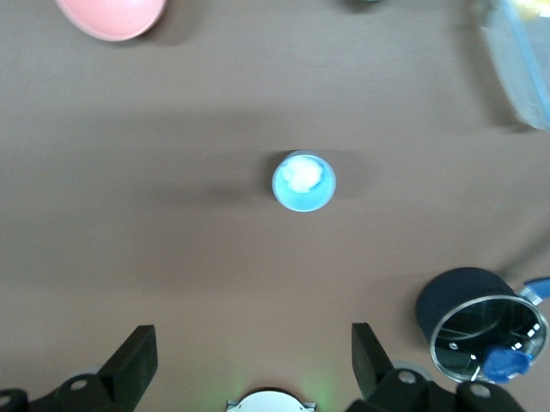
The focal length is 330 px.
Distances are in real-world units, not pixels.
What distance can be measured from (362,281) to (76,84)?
1.769 ft

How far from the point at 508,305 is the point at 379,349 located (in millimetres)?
537

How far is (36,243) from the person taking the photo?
57.1cm

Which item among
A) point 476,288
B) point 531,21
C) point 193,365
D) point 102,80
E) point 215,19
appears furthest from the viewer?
point 193,365

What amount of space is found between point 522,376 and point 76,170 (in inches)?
34.97

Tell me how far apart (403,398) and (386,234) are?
0.47 meters

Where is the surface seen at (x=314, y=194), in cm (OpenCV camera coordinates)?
(5.3, -1.9, 47.8)

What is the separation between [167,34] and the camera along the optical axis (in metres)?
0.44

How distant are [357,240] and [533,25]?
0.35 m

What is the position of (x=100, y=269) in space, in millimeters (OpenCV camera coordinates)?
(-312, 110, 586)

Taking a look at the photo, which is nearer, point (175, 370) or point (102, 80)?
point (102, 80)

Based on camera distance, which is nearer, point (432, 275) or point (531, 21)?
point (531, 21)

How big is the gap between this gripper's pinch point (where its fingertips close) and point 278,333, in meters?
0.49

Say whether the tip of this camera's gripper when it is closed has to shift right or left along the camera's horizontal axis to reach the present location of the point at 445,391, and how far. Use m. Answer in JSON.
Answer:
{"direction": "right", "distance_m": 0.064}

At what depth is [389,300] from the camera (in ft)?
1.93

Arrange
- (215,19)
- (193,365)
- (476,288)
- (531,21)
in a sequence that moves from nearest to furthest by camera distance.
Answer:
1. (531,21)
2. (215,19)
3. (476,288)
4. (193,365)

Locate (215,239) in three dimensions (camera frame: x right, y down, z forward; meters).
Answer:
(-0.103, 0.053, 0.553)

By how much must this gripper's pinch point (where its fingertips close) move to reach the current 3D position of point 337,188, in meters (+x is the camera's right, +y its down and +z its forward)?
(0.103, -0.089, 0.349)

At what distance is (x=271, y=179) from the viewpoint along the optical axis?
51.2 centimetres

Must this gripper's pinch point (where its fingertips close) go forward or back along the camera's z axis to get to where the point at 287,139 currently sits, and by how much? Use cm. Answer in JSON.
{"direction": "forward", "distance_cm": 32.4}

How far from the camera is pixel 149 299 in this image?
0.61 metres

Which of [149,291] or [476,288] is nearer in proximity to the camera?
[476,288]

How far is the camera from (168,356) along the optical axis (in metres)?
0.66

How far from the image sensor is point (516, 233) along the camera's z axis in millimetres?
528

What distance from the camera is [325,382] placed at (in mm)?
667

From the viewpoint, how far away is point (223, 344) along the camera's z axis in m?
0.64

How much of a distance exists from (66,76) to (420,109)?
50.0 centimetres
